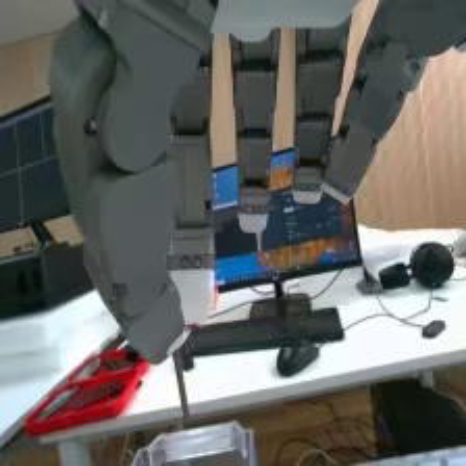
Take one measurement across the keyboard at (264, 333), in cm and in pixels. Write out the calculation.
Physical span: about 41.4 cm
Edge pixels: (187, 345), (340, 323)
Span in pixels = sqrt((340 - 187)^2 + (345 - 323)^2) = 155 px
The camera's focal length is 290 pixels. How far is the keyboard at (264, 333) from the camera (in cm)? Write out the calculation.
Depth = focal length * physical span / span in pixels = 290 * 41.4 / 155 = 77.5 cm
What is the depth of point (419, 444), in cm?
74.9
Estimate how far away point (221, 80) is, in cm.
264.3
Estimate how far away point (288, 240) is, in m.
0.937
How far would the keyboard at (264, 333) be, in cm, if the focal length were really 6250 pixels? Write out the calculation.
Depth = focal length * physical span / span in pixels = 6250 * 41.4 / 155 = 1669.4 cm
